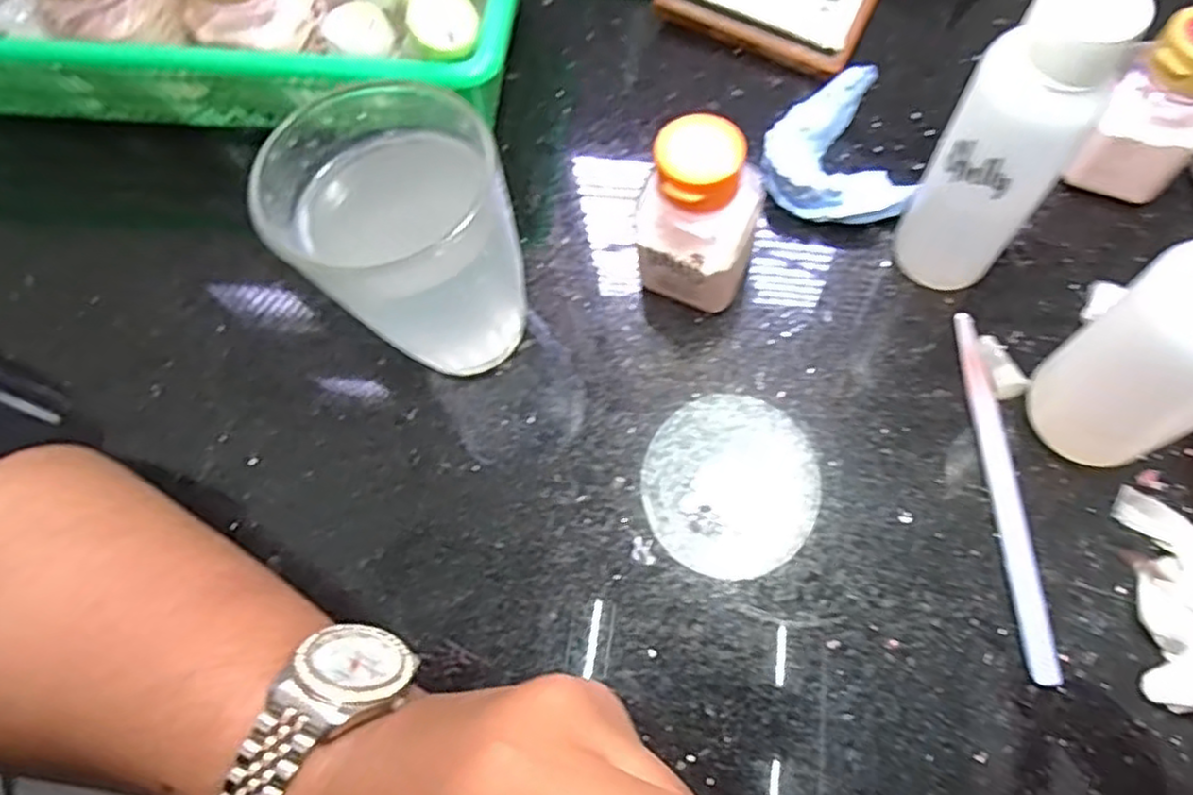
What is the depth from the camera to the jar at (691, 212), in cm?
25.8
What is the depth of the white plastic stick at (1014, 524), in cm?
25.9
